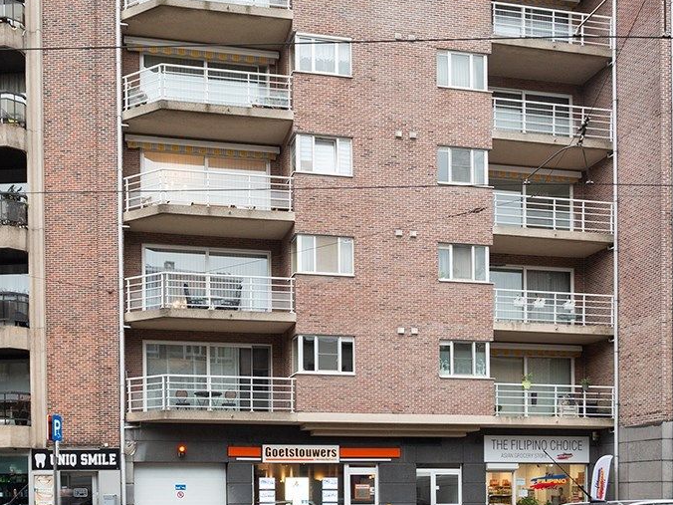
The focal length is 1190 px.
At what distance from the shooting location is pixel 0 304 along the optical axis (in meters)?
31.8

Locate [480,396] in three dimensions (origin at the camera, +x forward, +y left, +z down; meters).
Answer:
(33.26, -3.94, 3.92)

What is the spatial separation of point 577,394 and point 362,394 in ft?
23.2

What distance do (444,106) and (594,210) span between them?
5.84 metres

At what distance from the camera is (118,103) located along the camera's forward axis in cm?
3196

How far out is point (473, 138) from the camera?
33.8 metres

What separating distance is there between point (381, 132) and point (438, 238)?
3.32 meters

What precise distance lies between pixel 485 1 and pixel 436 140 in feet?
14.4

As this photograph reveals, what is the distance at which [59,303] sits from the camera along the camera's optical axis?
3186 centimetres

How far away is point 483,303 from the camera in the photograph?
33.6 meters

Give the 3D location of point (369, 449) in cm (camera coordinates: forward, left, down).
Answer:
(3316, -90, 534)

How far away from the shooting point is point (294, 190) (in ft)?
106

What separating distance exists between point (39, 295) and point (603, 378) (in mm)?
16289

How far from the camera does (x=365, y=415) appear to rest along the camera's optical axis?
32.3 m

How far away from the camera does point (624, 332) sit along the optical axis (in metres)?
34.5

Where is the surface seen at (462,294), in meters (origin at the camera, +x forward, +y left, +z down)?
(33.43, -3.49, 1.14)

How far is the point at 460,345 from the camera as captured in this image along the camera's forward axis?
110ft

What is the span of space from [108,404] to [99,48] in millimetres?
9522
